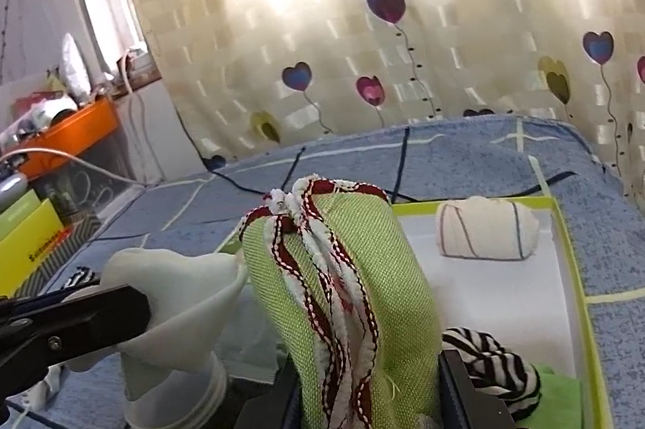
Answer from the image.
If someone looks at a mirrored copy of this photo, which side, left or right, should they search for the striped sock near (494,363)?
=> Left.
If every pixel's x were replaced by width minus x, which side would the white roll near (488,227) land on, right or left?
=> Left.
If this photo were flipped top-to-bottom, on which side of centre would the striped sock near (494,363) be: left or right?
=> Right.
